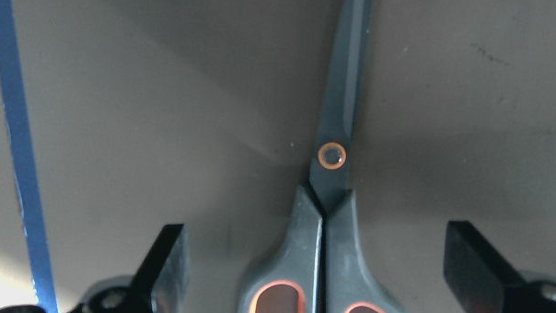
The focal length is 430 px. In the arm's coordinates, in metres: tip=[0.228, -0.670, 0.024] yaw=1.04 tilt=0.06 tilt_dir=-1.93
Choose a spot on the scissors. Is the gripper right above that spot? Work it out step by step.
Scissors: pixel (319, 256)
Going straight down, the gripper lands at: (316, 221)
Error right in the image ≈ 0.001 m
Error up in the image ≈ -0.016 m
Image right, in the arm's axes = (cos(yaw), sin(yaw)) = (cos(1.04), sin(1.04)) = (0.506, 0.862)
Image up, in the arm's axes = (-sin(yaw), cos(yaw)) = (-0.862, 0.506)
Move = error right × image right + error up × image up = 0.001 × (0.506, 0.862) + (-0.016) × (-0.862, 0.506) = (0.014, -0.007) m
New position = tip + move = (0.228, -0.670) + (0.014, -0.007) = (0.242, -0.677) m
Distance to move = √(0.014² + (-0.007)²) = 0.016 m
Lined up (within 0.02 m)? 0.016 < 0.02, so yes
